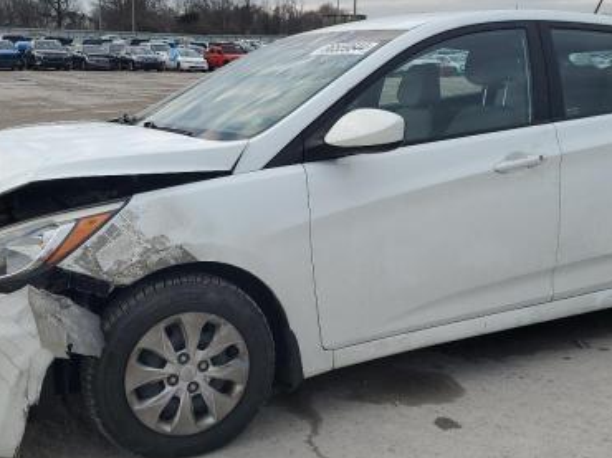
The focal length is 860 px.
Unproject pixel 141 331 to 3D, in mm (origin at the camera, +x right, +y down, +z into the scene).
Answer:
(-595, 371, 3124)

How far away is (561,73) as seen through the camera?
13.5 ft

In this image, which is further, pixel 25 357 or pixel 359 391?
pixel 359 391

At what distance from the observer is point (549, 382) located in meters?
4.00

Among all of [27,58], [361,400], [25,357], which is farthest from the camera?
[27,58]

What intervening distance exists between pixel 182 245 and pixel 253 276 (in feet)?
1.06

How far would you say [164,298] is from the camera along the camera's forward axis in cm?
315

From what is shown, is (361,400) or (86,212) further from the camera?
(361,400)

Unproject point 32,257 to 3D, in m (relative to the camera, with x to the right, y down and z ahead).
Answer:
(-0.97, 0.10, 3.07)

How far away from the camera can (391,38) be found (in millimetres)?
3843

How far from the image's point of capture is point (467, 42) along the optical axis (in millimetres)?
3968

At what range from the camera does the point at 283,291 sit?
3389 millimetres

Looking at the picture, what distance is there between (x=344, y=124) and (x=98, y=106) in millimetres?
18382

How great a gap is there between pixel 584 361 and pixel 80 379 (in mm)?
2466

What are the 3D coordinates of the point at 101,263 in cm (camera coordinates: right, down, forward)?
(-73, 12, 309)

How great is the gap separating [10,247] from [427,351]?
2.26 metres

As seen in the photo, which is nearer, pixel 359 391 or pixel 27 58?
pixel 359 391

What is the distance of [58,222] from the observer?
3.11 m

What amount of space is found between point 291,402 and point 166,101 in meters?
1.86

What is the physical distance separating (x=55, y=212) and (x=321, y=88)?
3.97 feet

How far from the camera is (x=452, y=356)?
438 cm

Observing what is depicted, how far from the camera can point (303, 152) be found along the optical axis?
3449mm

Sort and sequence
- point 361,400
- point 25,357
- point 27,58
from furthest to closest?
point 27,58
point 361,400
point 25,357
